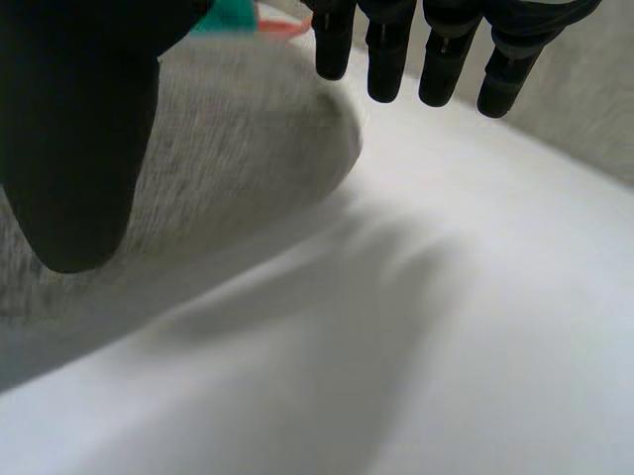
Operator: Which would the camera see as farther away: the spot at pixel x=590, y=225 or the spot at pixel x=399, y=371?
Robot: The spot at pixel x=590, y=225
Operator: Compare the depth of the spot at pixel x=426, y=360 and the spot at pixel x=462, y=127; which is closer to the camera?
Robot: The spot at pixel x=426, y=360
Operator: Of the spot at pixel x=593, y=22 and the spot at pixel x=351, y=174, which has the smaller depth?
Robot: The spot at pixel x=351, y=174
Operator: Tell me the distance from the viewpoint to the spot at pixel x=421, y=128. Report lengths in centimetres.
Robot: Around 41.7 centimeters
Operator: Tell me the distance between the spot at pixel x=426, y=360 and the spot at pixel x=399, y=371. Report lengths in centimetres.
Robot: Around 1.6 centimeters
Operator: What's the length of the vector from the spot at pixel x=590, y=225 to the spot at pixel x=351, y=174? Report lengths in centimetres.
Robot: Around 22.6 centimeters
